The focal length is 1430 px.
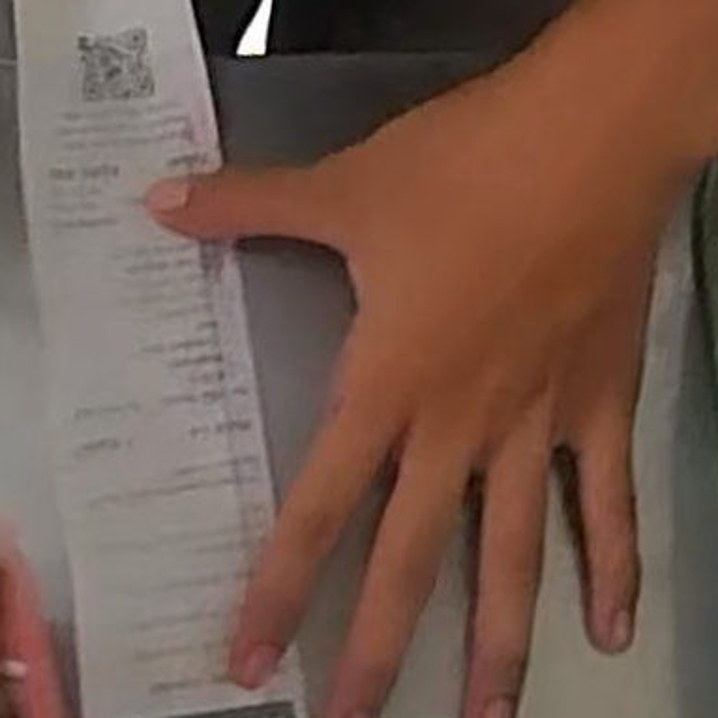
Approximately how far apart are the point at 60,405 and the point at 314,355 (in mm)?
68

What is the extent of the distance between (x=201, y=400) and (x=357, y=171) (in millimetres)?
76

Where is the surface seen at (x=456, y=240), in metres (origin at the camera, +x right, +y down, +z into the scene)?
(0.023, -0.028, 0.335)

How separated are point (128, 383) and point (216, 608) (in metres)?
0.064

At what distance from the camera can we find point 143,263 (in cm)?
38.7

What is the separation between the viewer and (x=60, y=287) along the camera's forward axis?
378mm

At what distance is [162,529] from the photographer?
368mm

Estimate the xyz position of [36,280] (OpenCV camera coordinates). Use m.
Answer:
(-0.086, -0.021, 0.376)

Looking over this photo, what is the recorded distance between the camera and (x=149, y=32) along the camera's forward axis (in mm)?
397

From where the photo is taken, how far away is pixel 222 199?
0.373 m

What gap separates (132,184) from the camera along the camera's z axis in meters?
0.391

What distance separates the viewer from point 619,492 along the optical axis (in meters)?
0.360

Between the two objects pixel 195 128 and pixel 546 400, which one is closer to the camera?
pixel 546 400

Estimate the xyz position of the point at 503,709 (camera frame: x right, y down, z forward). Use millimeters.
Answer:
(35, 86, 355)

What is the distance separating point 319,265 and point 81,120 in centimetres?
7.8

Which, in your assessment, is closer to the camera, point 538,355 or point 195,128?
point 538,355

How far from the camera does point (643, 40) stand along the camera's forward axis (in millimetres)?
323

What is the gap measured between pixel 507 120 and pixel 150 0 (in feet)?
0.404

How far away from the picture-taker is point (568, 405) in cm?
35.3

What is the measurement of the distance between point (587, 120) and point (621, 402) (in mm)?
73
